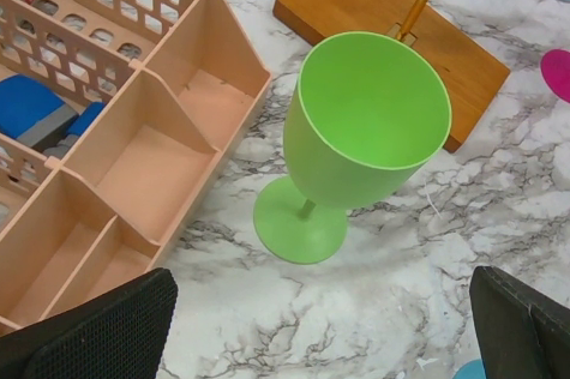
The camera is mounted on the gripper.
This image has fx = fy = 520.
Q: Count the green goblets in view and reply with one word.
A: One
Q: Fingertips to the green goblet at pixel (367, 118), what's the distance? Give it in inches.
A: 7.7
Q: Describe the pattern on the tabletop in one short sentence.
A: It has a white marble pattern with grey veins.
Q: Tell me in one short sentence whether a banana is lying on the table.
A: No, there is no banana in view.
